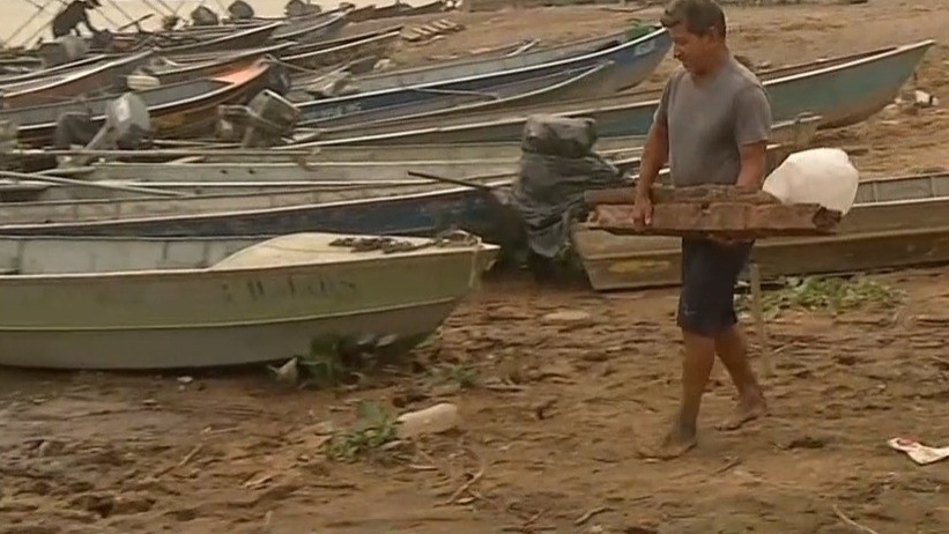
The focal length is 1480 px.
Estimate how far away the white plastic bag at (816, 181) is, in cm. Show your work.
Edges: (764, 181), (859, 181)
Real size ≈ 30.5 cm
Size in the image = 859 - 764 = 95 px
Depth = focal length * real size / size in the image = 1480 * 30.5 / 95 = 475.2 cm
